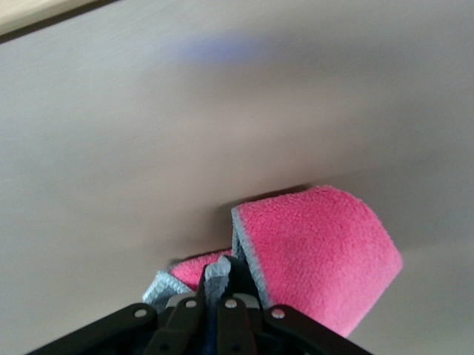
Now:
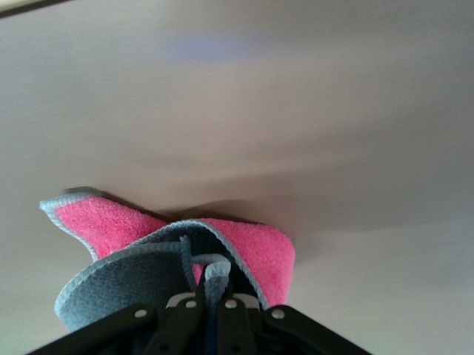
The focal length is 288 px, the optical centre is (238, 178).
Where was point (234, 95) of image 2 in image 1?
[433, 27]
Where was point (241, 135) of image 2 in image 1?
[431, 77]
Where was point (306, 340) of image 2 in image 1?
on the gripper
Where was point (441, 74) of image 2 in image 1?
out of view
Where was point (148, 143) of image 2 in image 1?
[325, 100]
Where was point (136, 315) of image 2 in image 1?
on the gripper
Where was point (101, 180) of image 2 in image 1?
[261, 155]
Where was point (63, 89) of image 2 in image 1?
[243, 45]
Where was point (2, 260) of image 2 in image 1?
[116, 282]
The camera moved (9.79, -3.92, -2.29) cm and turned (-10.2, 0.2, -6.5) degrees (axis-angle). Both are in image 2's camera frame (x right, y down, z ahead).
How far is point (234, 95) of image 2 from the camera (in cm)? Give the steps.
Same point in image 1: (433, 27)
Lens distortion: small
Corrected for the turn = (433, 27) rotated by (10.2, -0.2, 6.5) degrees = (474, -18)
Disparity in x = 474 − 234 = 240 px
Pixels from centre = 474 − 238 = 236 px
Depth = (focal length × move right − pixels from centre × move ahead) ÷ disparity = (288 × 9.79 − 236 × (-2.29)) ÷ 240 = (2819.52 − (-540.44)) ÷ 240 = 3359.96 ÷ 240 = 14.0 cm
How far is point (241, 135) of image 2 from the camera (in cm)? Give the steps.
Same point in image 1: (431, 77)
Lens distortion: small
Corrected for the turn = (431, 77) rotated by (10.2, -0.2, 6.5) degrees = (458, 41)
Disparity in x = 458 − 241 = 217 px
Pixels from centre = 458 − 238 = 220 px
Depth = (focal length × move right − pixels from centre × move ahead) ÷ disparity = (288 × 9.79 − 220 × (-2.29)) ÷ 217 = (2819.52 − (-503.8)) ÷ 217 = 3323.32 ÷ 217 = 15.3 cm
